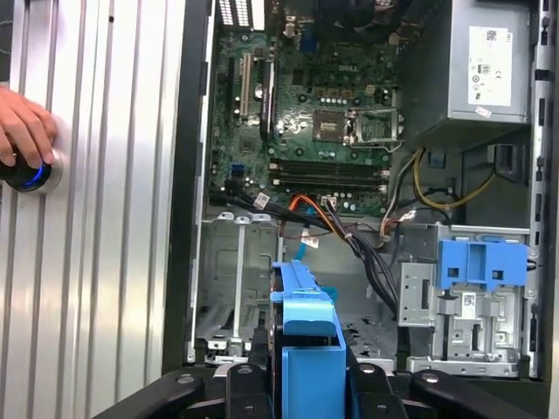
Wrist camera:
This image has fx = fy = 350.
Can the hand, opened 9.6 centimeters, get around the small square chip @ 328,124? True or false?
true
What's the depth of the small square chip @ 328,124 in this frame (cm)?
47.5 centimeters
